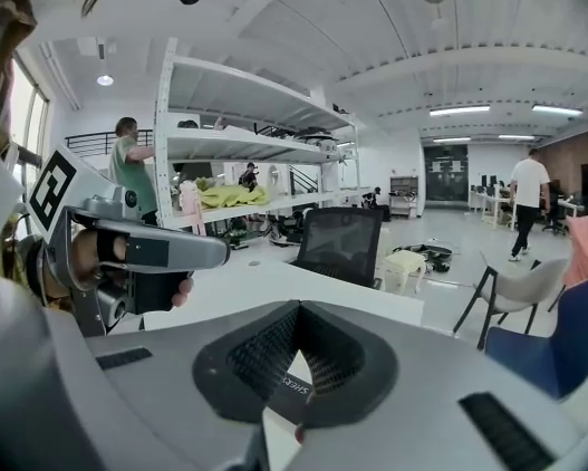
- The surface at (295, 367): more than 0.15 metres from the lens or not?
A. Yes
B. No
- A
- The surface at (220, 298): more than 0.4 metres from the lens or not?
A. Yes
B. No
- A
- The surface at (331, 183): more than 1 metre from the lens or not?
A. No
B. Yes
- B
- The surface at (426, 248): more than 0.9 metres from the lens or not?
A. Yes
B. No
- A
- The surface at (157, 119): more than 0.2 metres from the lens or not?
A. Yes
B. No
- A
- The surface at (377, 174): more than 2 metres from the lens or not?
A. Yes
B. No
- A
